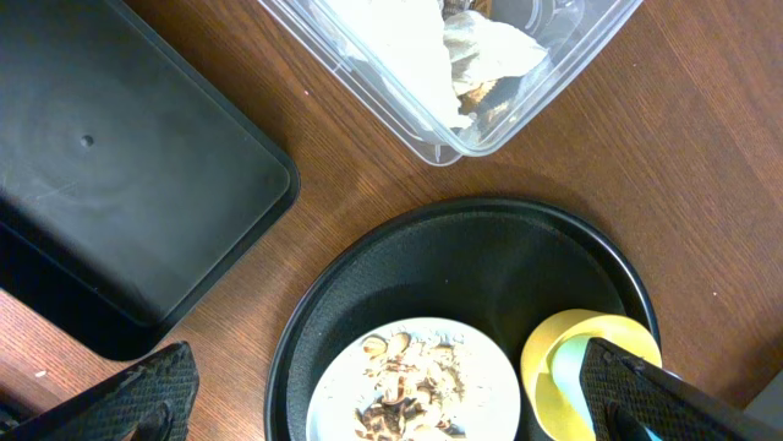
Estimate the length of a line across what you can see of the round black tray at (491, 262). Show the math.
Physical span: about 30.4 cm
Edges: (278, 347), (619, 252)
Apparent span = sqrt((619 - 278)^2 + (347 - 252)^2) = 354 px
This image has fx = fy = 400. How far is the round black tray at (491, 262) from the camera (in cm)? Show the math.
Depth = focal length * physical span / apparent span = 400 * 30.4 / 354 = 34.4 cm
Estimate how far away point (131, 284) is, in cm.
29.9
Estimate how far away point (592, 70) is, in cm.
34.5
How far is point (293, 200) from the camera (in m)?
0.303
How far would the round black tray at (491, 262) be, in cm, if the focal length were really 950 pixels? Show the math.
Depth = focal length * physical span / apparent span = 950 * 30.4 / 354 = 81.6 cm
